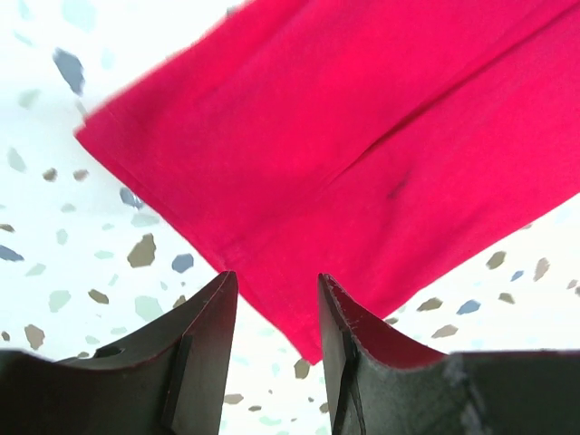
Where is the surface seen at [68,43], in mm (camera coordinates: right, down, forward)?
(-116, -90, 179)

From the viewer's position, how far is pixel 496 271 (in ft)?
0.847

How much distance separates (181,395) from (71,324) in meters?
0.214

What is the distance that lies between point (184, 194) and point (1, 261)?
0.123m

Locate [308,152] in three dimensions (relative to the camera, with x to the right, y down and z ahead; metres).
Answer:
(0.007, -0.040, 0.209)

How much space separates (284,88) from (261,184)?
2.22 inches

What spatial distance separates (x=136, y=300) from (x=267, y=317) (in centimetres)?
9.0

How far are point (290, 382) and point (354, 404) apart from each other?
23.4cm

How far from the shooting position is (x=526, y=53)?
0.198 metres

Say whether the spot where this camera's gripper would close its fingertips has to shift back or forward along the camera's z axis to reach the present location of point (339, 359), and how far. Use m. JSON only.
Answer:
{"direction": "back", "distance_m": 0.066}

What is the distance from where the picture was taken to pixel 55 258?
220 millimetres

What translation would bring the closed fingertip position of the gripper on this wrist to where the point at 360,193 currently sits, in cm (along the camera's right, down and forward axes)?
(4.8, -4.1, 7.2)

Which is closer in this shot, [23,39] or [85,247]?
[23,39]

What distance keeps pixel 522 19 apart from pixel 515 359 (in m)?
0.226

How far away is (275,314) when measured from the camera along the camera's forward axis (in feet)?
0.821

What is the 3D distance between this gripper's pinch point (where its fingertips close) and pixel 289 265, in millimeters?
88

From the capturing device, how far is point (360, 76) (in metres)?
0.196

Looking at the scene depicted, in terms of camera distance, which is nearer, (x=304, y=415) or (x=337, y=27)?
(x=337, y=27)

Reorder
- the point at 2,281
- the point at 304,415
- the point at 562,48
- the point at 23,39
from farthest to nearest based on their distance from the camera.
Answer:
1. the point at 304,415
2. the point at 2,281
3. the point at 562,48
4. the point at 23,39

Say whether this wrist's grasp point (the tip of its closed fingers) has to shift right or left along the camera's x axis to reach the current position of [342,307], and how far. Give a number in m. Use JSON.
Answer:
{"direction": "right", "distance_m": 0.021}

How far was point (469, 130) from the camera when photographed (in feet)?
0.693

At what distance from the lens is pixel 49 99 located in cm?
18.7

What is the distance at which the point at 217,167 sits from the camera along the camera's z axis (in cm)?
20.7

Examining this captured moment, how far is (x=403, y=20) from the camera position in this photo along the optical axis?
0.614 feet

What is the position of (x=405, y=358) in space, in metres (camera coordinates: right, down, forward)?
(0.020, 0.026, 0.065)

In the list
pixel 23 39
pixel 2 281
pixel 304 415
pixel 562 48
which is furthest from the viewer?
pixel 304 415

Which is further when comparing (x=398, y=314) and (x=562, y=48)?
(x=398, y=314)
